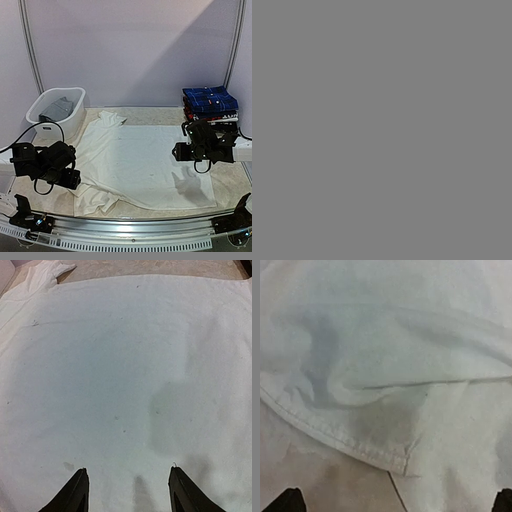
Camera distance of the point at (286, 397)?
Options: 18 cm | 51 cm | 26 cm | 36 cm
18 cm
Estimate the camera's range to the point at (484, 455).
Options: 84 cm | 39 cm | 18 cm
18 cm
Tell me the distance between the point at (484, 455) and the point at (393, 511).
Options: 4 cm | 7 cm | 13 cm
7 cm
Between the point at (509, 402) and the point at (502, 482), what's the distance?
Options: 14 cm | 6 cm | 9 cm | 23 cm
6 cm
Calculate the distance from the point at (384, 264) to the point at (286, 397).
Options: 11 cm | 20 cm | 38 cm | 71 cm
11 cm
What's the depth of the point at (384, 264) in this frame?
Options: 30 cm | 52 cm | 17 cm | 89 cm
17 cm
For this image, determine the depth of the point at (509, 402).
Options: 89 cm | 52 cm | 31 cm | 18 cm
18 cm
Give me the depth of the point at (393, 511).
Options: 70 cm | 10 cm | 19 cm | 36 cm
19 cm
